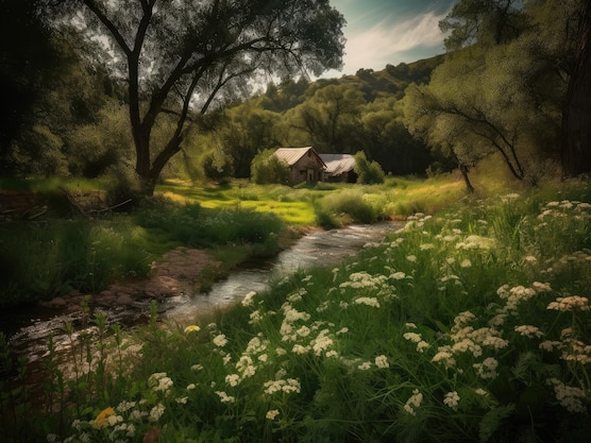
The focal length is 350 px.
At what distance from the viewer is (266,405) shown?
344 centimetres

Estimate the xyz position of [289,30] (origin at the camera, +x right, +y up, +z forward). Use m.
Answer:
(-0.33, 10.90, 19.86)

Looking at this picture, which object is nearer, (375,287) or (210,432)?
(210,432)

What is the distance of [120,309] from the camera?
8.60m

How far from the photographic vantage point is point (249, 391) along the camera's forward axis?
3673mm

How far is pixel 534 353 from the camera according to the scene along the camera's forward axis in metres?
3.13

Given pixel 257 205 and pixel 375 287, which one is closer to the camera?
pixel 375 287

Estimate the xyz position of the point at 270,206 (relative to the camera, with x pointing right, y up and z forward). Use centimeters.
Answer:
(-222, 132, 3092)

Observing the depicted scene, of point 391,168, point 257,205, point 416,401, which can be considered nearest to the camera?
point 416,401

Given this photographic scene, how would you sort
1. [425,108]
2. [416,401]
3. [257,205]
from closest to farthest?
[416,401] → [425,108] → [257,205]

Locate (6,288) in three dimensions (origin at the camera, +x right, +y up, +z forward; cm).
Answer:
(-692, -160, 823)

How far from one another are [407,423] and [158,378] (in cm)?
250

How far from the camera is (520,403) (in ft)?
8.89

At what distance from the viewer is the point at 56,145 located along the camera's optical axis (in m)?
17.3

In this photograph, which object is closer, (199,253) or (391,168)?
(199,253)

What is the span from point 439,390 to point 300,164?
55803mm

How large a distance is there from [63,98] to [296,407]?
1808cm

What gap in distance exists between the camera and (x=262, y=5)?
1866cm

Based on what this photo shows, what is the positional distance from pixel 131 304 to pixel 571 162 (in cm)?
1489

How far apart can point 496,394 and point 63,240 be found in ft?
38.1

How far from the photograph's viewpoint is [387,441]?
2954 millimetres

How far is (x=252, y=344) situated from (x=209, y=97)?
22120 mm

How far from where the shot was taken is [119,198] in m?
18.1
